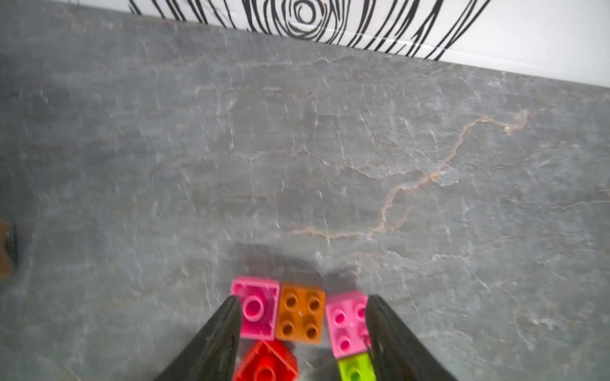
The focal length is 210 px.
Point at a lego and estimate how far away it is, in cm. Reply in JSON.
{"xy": [299, 326], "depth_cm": 14.9}
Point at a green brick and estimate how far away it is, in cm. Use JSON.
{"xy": [354, 367], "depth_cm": 14.7}
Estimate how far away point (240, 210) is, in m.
0.177
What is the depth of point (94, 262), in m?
0.162
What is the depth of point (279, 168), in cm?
18.6
